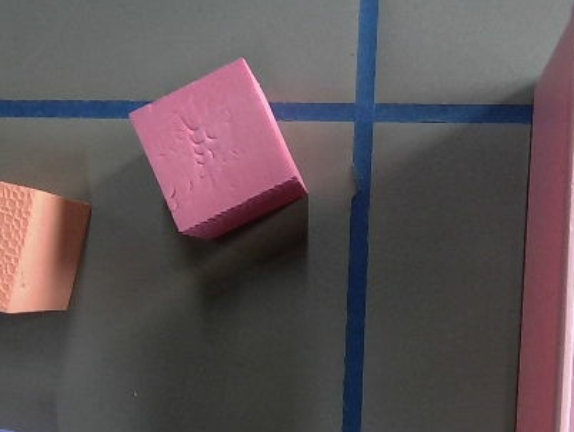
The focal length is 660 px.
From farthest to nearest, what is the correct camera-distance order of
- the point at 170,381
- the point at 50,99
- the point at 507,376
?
the point at 50,99 → the point at 170,381 → the point at 507,376

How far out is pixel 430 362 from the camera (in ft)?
1.120

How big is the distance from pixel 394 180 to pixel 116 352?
0.587ft

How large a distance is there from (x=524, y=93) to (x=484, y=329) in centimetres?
12.5

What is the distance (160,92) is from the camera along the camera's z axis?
0.374 metres

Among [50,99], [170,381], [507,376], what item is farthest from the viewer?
[50,99]

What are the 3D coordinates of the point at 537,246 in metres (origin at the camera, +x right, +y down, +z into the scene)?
(0.116, 0.014, 0.304)

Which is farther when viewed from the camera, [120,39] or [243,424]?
[120,39]

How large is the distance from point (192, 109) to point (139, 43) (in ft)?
0.300

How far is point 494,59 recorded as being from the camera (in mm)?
353

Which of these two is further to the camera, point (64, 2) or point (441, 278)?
point (64, 2)

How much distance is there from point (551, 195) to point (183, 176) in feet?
0.533

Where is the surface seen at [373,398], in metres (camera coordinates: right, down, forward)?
(0.046, 0.096, 0.343)

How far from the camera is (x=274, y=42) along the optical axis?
0.368 m

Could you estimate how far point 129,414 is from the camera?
359 mm

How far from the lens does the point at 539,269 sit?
0.296m

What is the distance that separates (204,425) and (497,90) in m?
0.237

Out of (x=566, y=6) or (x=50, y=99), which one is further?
(x=50, y=99)

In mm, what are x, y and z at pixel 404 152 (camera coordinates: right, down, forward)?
(63, -34, 354)

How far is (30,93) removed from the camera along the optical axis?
1.258ft

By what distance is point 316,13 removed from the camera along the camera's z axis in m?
0.367

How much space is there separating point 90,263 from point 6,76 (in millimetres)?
119

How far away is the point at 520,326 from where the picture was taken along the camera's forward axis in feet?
1.108
